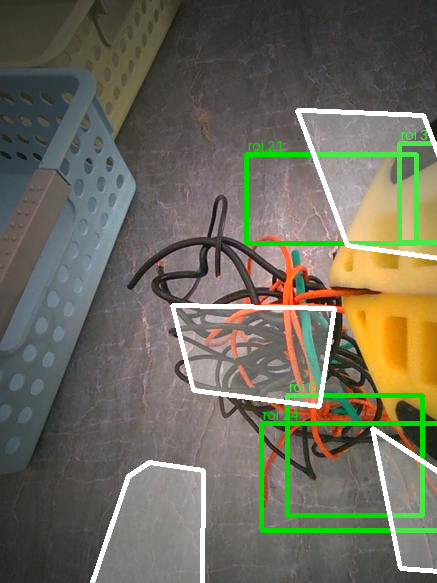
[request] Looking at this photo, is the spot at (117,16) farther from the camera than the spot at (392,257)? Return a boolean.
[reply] True
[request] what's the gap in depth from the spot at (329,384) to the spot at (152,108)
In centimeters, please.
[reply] 11.4 cm
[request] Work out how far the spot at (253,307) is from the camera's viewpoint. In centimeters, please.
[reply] 11.9 cm
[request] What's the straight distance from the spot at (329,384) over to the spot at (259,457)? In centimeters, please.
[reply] 4.9 cm
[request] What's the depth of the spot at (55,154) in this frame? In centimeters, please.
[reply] 16.1 cm
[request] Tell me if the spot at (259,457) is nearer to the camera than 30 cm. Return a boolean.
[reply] True
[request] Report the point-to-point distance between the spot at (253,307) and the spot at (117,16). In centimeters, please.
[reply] 24.2 cm
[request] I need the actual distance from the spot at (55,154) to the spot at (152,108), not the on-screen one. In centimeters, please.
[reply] 15.2 cm
